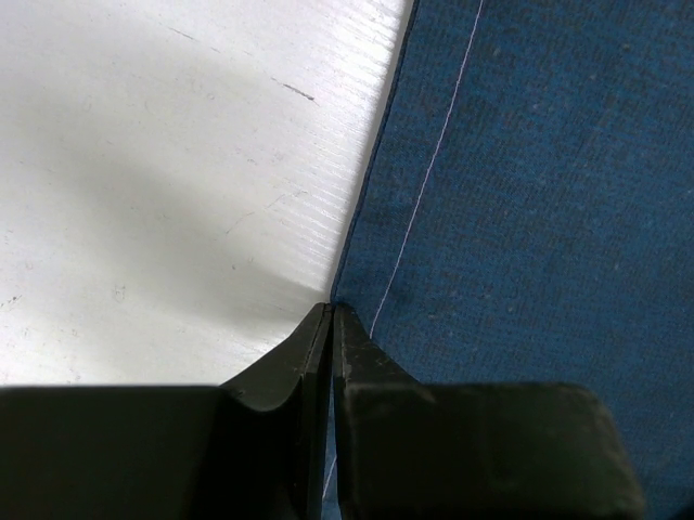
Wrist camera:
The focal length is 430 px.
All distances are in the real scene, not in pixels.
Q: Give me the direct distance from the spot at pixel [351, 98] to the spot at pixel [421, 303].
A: 7.3 cm
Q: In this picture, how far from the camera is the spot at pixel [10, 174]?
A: 12.3 cm
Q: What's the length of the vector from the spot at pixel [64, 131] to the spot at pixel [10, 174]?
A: 2.1 cm
